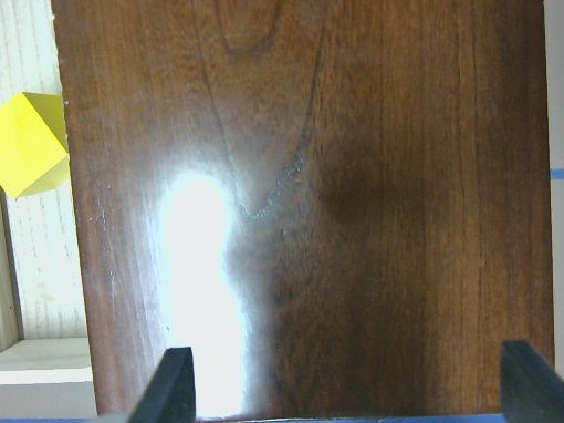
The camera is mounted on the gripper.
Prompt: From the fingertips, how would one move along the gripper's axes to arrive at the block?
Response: 19.4 cm left, 5.7 cm up, 17.1 cm forward

